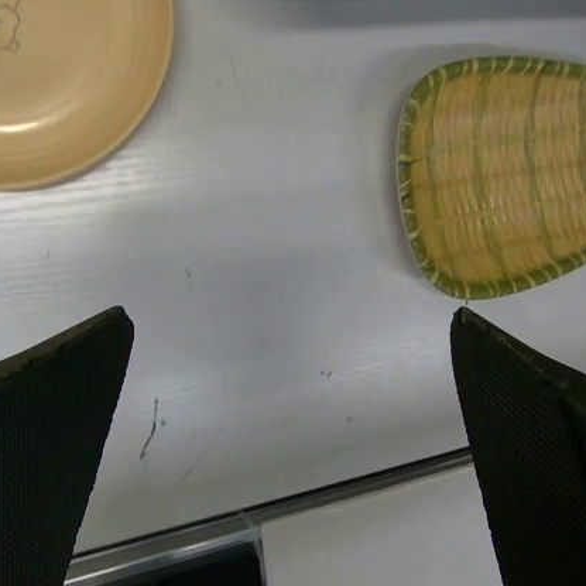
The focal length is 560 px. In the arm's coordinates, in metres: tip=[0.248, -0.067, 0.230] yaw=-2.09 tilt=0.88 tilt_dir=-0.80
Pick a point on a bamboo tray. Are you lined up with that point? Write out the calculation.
Bamboo tray: at (514, 177)
Spot straight below the gripper: (191, 262)
Offset right in the image ≈ 0.242 m
Offset up in the image ≈ 0.062 m
Image right, in the arm's axes = (cos(yaw), sin(yaw)) = (cos(-2.09), sin(-2.09)) = (-0.496, -0.868)
Image up, in the arm's axes = (-sin(yaw), cos(yaw)) = (0.868, -0.496)
Move = offset right × image right + offset up × image up = 0.242 × (-0.496, -0.868) + 0.062 × (0.868, -0.496) = (-0.066, -0.241) m
New position = tip + move = (0.248, -0.067) + (-0.066, -0.241) = (0.182, -0.308) m
Length of the move = √((-0.066)² + (-0.241)²) = 0.250 m
Lined up (within 0.02 m)? 0.250 ≥ 0.02, so no
